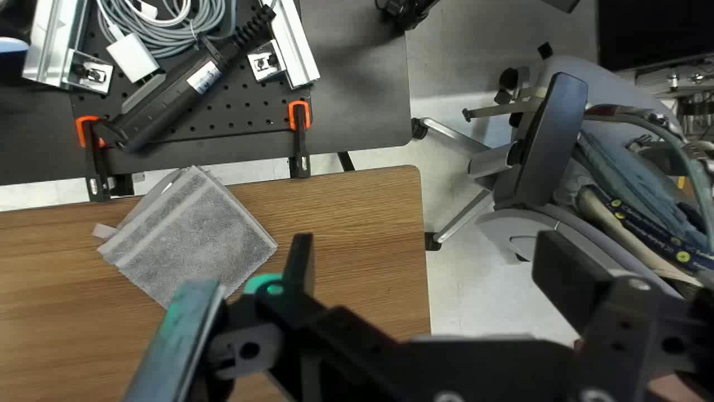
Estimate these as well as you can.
(1) the towel located at <192, 240>, width
A rough figure will do.
Solution: 18 centimeters
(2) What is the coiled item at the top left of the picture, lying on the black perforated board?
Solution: A bundle of pale cable
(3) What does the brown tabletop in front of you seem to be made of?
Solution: It seems to be made of wood or a wood-look laminate.
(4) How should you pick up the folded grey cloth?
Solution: Pinch the cloth from above near its middle or an edge, then lift slowly so it doesn't drag.
(5) Give me the depth of the item located at <362, 111>. A rough figure will do.
Solution: 63 centimeters
